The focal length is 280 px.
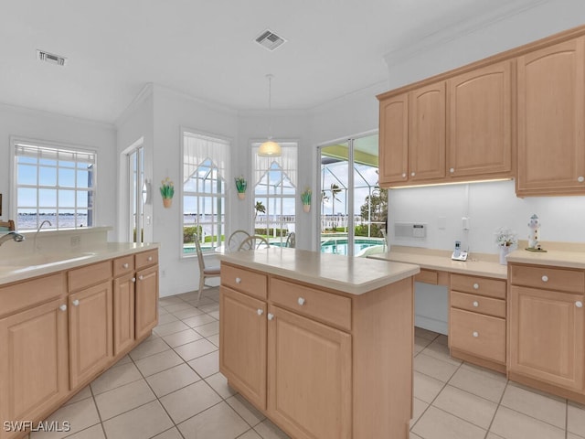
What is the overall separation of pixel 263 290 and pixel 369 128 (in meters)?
3.45

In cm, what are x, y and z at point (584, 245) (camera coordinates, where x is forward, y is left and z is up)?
(219, -226, -20)

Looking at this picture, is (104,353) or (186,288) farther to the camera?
(186,288)

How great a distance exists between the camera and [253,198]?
17.3 feet

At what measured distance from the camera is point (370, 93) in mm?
4262

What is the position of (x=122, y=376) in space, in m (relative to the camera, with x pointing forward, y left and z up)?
(2.19, 1.31, -1.22)

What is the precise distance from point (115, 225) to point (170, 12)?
16.0 feet

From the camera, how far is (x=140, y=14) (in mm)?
2695

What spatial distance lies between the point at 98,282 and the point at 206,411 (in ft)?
3.90

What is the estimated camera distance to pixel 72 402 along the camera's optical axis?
187 centimetres

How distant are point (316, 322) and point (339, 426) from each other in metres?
0.45

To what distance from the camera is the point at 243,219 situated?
17.2 ft

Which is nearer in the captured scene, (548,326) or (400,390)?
(400,390)

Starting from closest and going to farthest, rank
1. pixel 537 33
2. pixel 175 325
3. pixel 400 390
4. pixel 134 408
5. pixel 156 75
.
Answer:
pixel 400 390
pixel 134 408
pixel 537 33
pixel 175 325
pixel 156 75

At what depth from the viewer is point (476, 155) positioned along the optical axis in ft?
8.05

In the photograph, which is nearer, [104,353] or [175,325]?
[104,353]

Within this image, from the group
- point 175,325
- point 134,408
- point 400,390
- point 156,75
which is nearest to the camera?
point 400,390

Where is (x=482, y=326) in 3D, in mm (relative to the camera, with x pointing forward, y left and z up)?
(2236, -1502, -843)

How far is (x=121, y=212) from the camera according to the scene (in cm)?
604

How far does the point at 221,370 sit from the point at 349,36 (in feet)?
11.2

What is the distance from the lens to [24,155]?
5238mm

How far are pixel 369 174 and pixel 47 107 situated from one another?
5.84 meters

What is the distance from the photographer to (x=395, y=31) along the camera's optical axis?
2918mm
